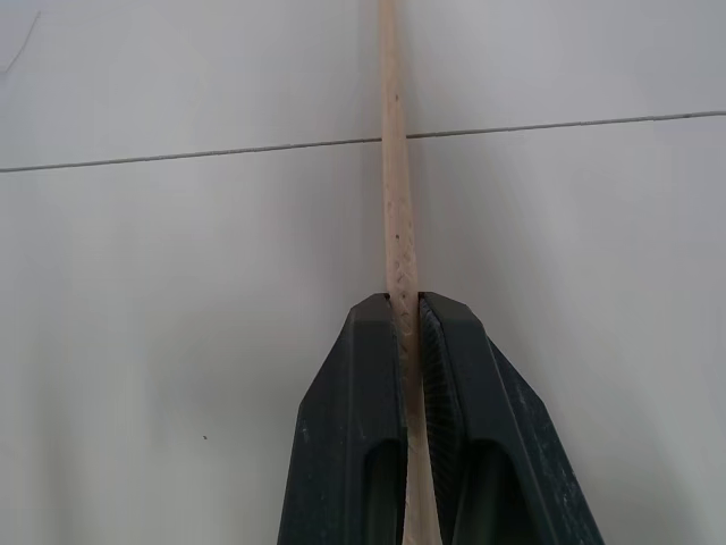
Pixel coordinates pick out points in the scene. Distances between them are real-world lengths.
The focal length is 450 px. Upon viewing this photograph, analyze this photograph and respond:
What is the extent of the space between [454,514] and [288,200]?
7.9 centimetres

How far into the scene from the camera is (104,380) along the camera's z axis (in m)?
0.10

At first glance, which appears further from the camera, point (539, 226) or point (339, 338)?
point (539, 226)

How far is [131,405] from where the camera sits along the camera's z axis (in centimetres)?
9.9

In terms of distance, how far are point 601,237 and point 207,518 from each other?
0.11 meters

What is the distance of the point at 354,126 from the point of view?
12.0 centimetres

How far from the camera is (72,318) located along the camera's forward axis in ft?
0.34

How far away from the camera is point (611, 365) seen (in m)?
0.10

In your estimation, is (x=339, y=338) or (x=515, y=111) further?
(x=515, y=111)

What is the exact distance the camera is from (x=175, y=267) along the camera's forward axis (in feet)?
0.36

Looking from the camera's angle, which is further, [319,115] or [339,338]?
[319,115]

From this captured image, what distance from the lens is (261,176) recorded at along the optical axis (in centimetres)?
11.6

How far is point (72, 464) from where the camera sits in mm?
96

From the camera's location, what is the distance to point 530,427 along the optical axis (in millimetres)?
62

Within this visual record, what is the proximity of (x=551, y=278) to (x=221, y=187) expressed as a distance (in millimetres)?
85

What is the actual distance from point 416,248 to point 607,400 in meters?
0.06

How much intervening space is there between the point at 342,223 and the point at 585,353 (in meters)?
0.07

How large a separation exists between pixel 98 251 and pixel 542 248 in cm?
10.9

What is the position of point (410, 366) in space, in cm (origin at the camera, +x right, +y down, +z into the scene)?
(1.0, 1.9, 9.2)

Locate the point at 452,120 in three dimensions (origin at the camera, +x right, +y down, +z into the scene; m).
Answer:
(0.024, -0.042, 0.122)

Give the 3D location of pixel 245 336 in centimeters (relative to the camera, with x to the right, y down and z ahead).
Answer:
(-2.7, 1.4, 10.3)
